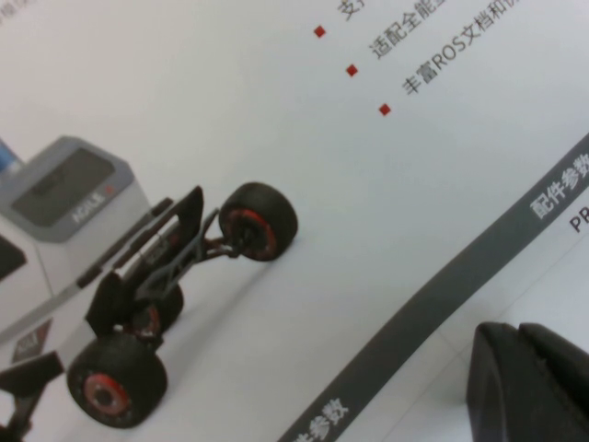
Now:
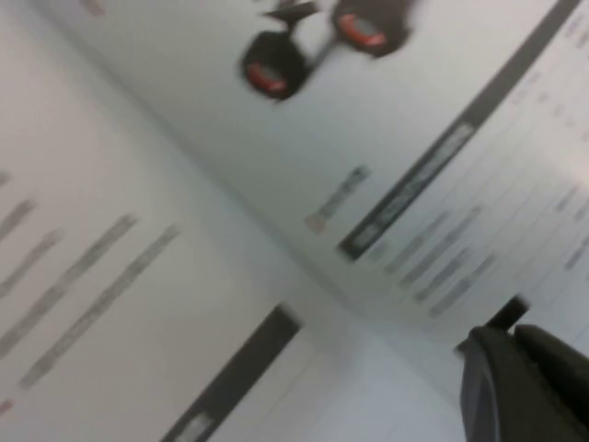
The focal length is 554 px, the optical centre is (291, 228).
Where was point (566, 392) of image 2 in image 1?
on the gripper
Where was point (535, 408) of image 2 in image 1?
on the gripper
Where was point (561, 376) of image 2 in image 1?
on the gripper
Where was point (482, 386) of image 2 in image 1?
on the gripper
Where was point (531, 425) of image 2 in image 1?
on the gripper
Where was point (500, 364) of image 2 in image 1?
on the gripper
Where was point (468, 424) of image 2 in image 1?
on the gripper
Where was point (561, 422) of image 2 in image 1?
on the gripper
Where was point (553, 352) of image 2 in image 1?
on the gripper
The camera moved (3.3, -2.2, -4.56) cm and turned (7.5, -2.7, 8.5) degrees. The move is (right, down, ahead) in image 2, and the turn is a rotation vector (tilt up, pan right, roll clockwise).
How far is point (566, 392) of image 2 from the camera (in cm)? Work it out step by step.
Same point in image 1: it moves with the camera, so can't triangulate
Estimated depth: about 8.5 cm
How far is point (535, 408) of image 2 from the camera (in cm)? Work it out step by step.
Same point in image 1: it moves with the camera, so can't triangulate
Estimated depth: about 7.7 cm
